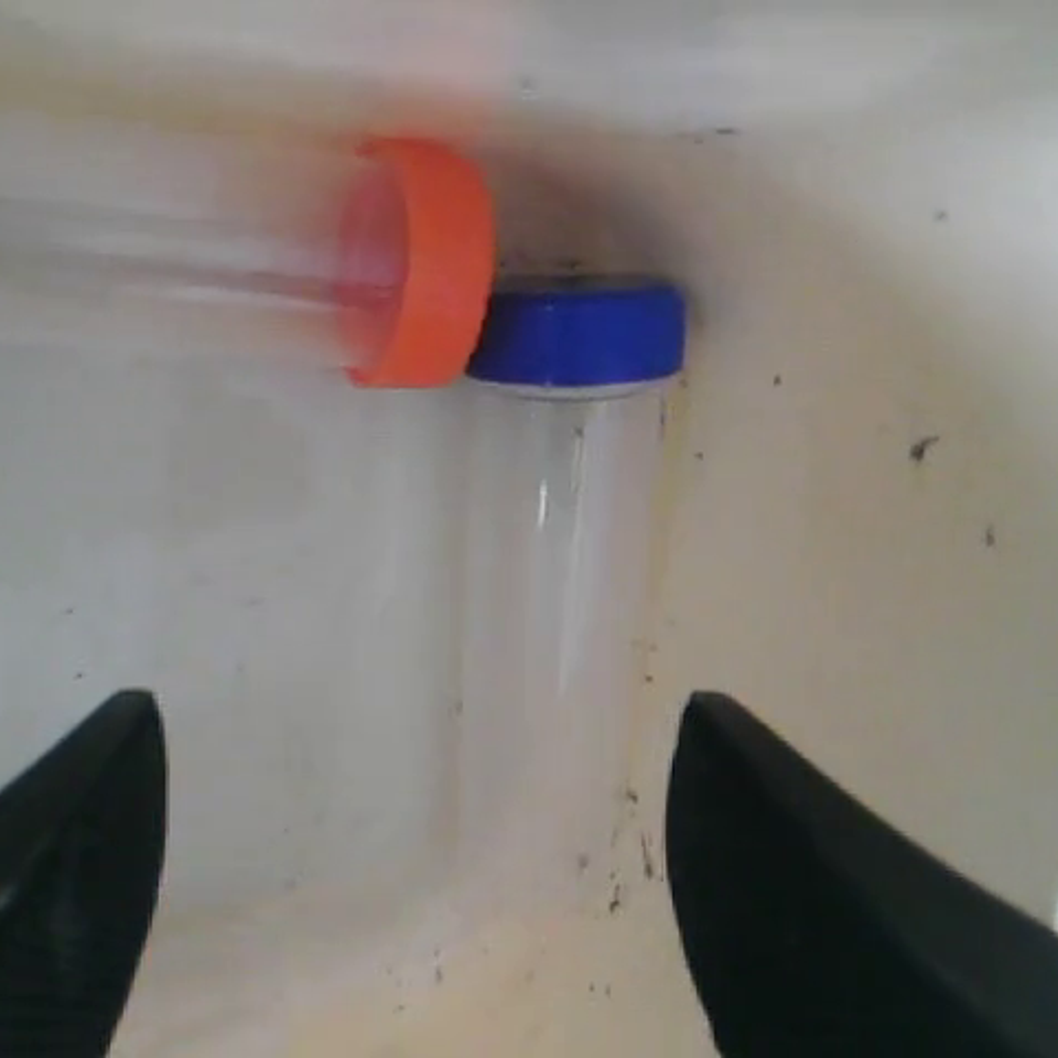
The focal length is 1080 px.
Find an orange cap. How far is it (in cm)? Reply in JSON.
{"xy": [422, 210], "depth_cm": 15.1}
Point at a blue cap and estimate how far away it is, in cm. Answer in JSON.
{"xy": [578, 331], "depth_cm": 16.1}
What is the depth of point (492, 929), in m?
0.21
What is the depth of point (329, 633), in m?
0.18
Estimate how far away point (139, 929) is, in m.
0.11
